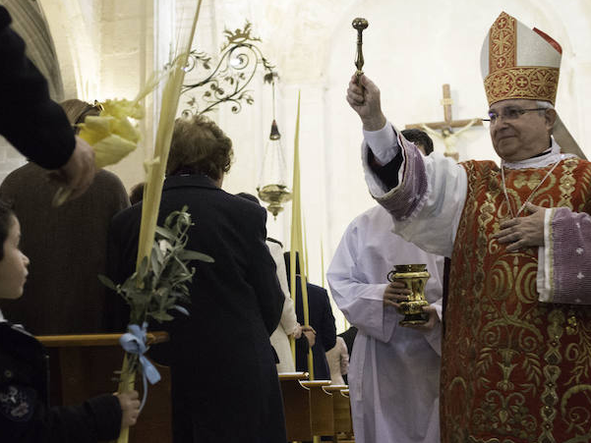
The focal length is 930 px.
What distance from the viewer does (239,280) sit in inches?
130

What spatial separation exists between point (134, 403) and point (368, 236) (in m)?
2.32

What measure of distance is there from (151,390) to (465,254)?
1207 mm

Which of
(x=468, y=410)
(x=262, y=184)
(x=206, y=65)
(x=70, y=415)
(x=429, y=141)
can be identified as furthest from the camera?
(x=262, y=184)

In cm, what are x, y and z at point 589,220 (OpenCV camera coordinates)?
(98, 0, 310)

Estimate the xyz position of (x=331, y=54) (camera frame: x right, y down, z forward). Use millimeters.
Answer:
(571, -2623, 14598)

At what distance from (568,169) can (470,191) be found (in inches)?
14.2

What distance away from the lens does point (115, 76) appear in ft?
28.7

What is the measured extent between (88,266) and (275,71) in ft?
34.8

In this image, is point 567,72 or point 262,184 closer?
point 262,184

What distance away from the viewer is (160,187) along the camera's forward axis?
2.52 meters

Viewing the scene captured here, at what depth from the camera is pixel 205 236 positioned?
329 cm

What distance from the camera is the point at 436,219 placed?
347cm

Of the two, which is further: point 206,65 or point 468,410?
point 206,65

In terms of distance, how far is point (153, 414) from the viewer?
3015 millimetres

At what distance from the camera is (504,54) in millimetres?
3657

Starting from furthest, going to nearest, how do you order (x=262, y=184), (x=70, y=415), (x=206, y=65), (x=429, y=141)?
(x=262, y=184)
(x=206, y=65)
(x=429, y=141)
(x=70, y=415)

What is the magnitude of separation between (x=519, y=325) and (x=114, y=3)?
685 cm

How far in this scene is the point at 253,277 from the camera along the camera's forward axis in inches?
132

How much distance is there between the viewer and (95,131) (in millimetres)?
2084

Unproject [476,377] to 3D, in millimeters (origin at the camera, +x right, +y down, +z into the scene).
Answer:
(611, 528, 3133)

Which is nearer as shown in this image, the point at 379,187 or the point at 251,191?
the point at 379,187

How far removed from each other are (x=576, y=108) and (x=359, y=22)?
11.1 metres
